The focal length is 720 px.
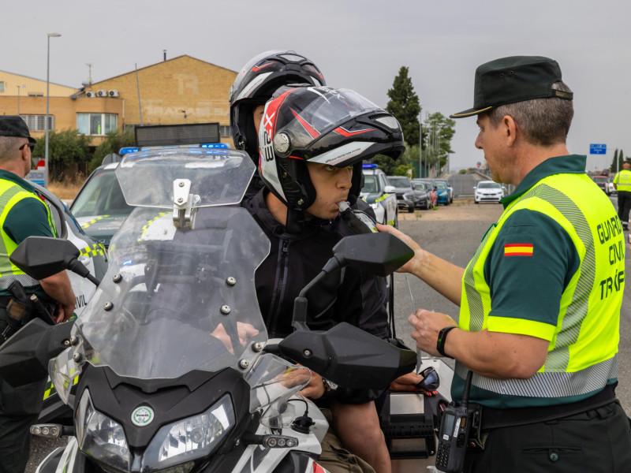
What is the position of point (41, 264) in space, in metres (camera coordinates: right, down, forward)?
(-0.78, 0.08, 2.05)

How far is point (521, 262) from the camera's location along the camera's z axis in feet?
7.30

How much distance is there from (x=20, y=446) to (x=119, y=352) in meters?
2.78

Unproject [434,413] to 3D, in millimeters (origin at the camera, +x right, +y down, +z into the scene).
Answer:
(530, 791, 3209)

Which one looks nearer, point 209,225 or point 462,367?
point 209,225

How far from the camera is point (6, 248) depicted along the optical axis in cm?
426

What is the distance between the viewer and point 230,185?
213 centimetres

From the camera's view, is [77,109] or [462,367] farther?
[77,109]

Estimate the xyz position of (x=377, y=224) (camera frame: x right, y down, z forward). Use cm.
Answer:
(25, -5, 287)

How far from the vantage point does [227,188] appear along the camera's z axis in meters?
2.12

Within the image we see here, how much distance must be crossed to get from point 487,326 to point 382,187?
17.3 metres

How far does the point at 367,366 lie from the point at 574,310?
0.86 metres

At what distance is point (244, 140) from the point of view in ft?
12.6

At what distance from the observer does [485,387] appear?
2.47 m

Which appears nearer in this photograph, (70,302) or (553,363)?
(553,363)

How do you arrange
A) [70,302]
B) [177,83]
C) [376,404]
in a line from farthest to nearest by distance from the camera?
1. [177,83]
2. [70,302]
3. [376,404]

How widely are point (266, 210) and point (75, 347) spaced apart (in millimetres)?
1012

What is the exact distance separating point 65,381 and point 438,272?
165 cm

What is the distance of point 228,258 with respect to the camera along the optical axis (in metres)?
2.01

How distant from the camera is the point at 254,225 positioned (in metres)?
2.16

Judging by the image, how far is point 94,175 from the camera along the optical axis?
35.1 feet

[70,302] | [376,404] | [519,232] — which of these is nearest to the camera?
[519,232]

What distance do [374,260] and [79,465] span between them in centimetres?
88
